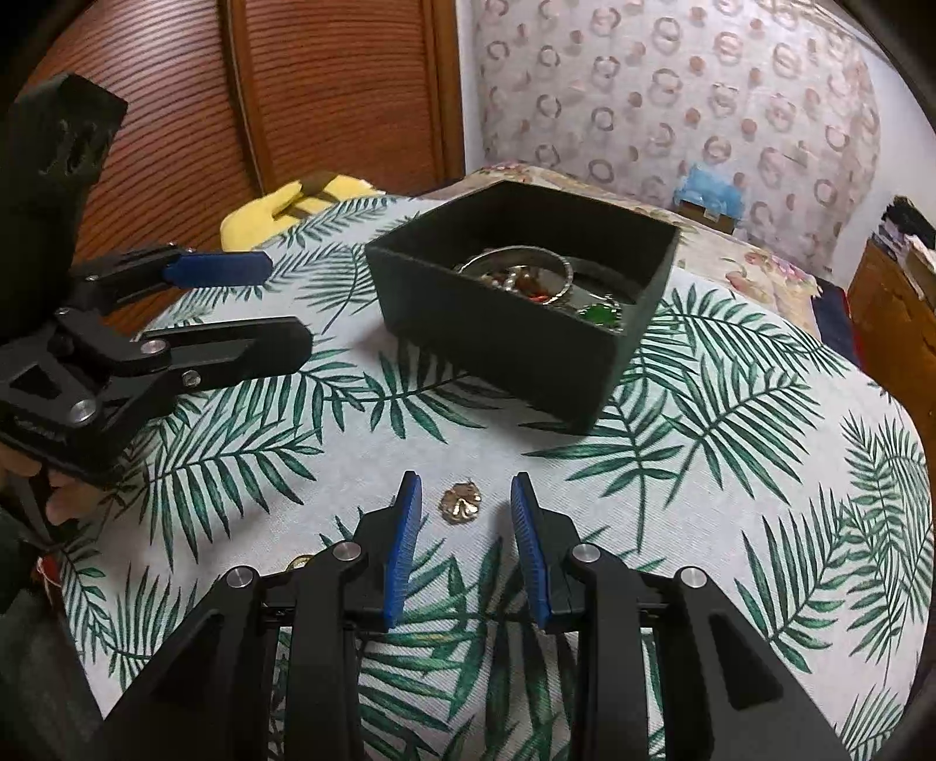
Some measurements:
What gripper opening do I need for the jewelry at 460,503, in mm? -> 17mm
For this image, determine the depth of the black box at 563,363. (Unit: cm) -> 13.0cm
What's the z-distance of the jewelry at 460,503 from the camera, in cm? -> 13.3cm
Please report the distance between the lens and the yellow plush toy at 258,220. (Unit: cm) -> 50.5cm
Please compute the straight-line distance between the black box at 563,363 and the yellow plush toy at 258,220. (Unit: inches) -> 24.7in
